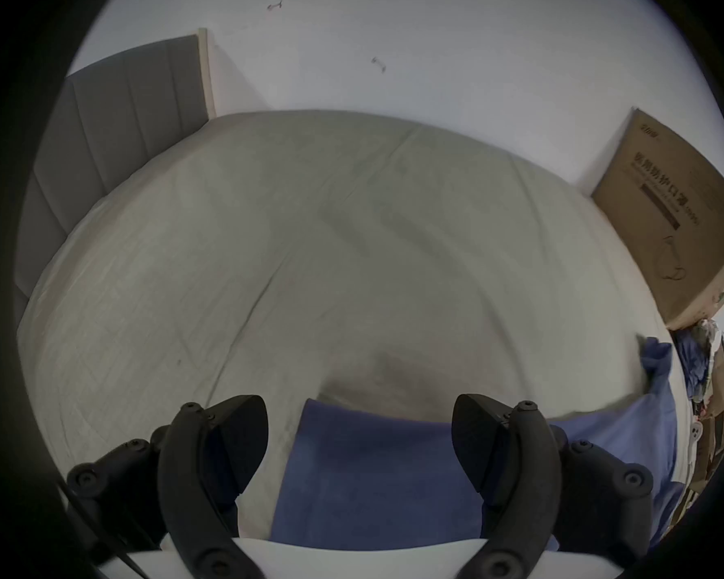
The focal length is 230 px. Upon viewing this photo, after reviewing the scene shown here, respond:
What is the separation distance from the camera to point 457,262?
0.217 metres

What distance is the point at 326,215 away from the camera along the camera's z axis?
0.239 m

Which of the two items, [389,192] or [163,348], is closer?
[163,348]

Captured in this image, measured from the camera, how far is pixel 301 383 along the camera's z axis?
139mm

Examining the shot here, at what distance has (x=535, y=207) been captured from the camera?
0.335 m

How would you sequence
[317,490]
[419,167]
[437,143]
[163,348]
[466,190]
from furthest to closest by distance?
[437,143] → [419,167] → [466,190] → [163,348] → [317,490]

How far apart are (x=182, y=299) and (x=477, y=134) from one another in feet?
2.785

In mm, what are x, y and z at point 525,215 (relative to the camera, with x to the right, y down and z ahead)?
(267, -122, 305)

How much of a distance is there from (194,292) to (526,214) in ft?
1.519

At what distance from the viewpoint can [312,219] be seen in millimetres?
233

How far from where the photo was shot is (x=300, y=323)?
0.537 feet

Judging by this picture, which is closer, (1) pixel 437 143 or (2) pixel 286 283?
(2) pixel 286 283

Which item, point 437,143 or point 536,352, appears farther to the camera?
point 437,143

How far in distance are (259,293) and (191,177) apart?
29.8 centimetres

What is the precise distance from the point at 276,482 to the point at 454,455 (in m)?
0.112

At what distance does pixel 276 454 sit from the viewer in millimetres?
110

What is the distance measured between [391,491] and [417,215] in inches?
10.28

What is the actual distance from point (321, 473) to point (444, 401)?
0.302 feet

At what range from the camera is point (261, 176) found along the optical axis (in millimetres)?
283

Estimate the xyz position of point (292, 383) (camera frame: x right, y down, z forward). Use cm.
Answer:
(-4.5, 6.1, 13.8)

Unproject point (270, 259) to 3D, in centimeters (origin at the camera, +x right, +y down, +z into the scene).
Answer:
(-8.2, -2.7, 19.6)

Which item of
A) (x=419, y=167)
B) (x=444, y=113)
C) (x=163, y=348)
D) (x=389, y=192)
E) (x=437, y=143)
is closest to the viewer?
(x=163, y=348)

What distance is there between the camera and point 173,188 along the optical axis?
0.267m
